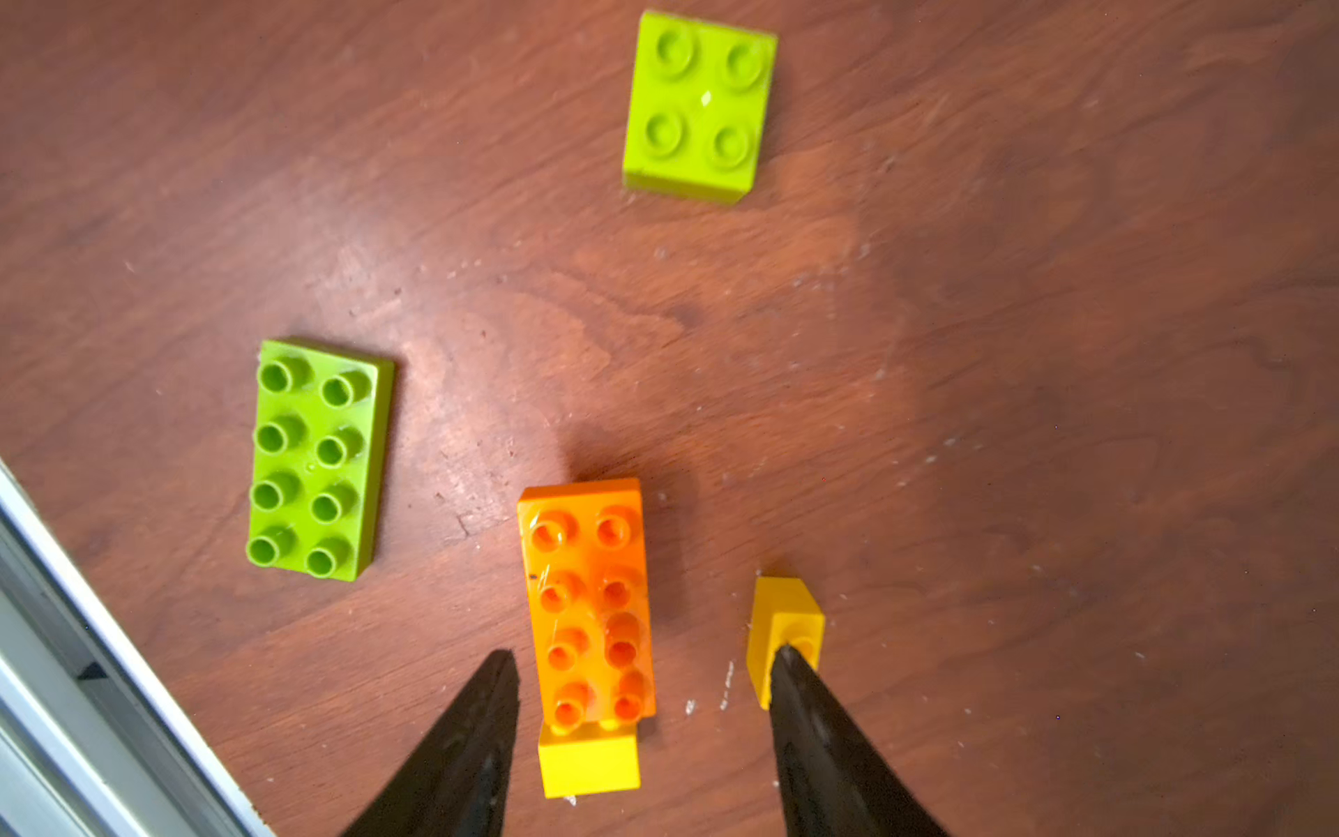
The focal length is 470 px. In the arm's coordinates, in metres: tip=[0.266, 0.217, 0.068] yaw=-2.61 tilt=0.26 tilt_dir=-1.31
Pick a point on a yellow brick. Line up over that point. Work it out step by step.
Yellow brick: pixel (588, 761)
Spot straight below the gripper: (642, 595)
Offset right in the image ≈ -0.016 m
Offset up in the image ≈ -0.065 m
Image right, in the arm's axes = (cos(yaw), sin(yaw)) = (cos(-2.61), sin(-2.61)) = (-0.862, -0.507)
Image up, in the arm's axes = (-sin(yaw), cos(yaw)) = (0.507, -0.862)
Move = offset right × image right + offset up × image up = -0.016 × (-0.862, -0.507) + (-0.065) × (0.507, -0.862) = (-0.019, 0.064) m
New position = tip + move = (0.266, 0.217) + (-0.019, 0.064) = (0.247, 0.281) m
Distance to move = √((-0.019)² + 0.064²) = 0.067 m
Lined up before the move (within 0.02 m)? 0.067 ≥ 0.02, so no
